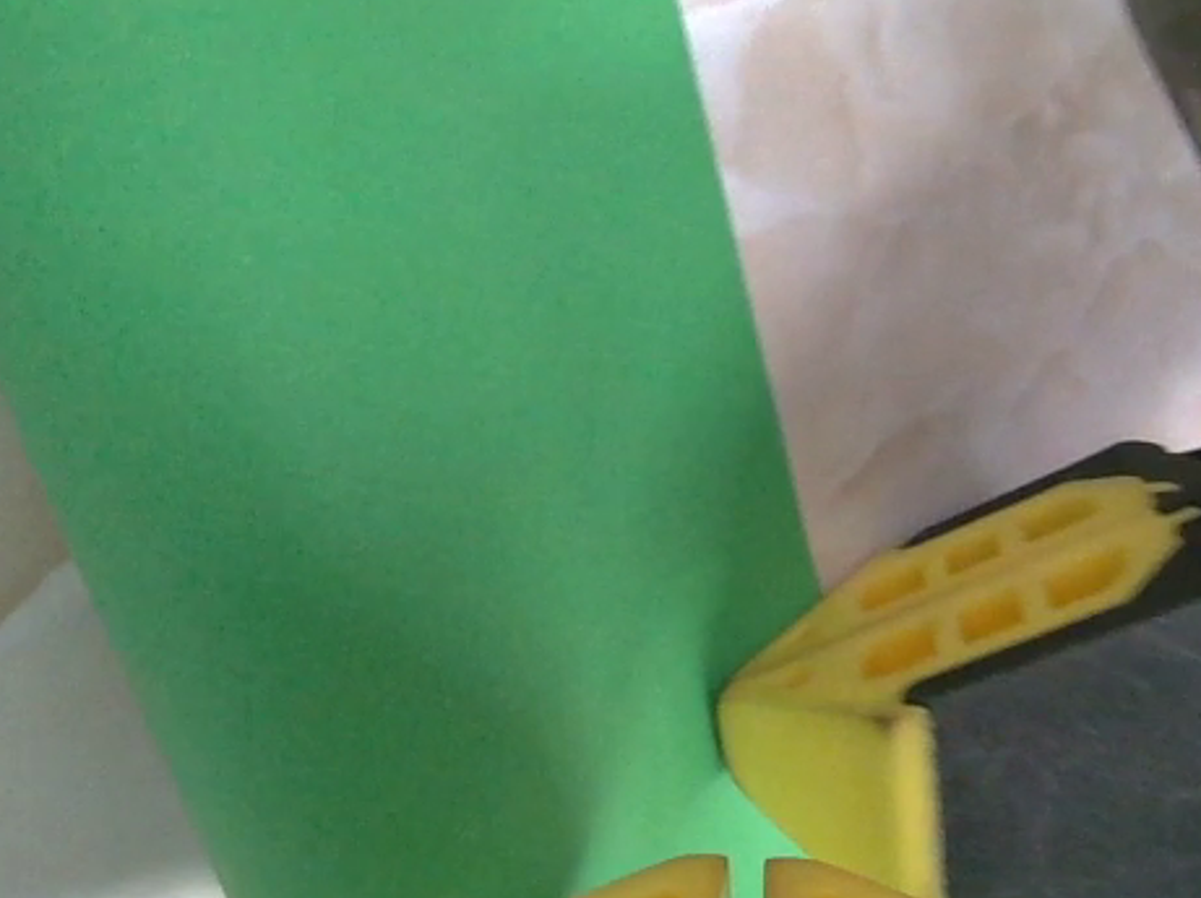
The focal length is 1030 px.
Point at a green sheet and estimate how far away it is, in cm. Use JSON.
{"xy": [324, 206], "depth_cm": 10.6}
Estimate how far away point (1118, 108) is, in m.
0.18
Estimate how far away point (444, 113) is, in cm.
11.2
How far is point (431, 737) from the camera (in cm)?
11.8
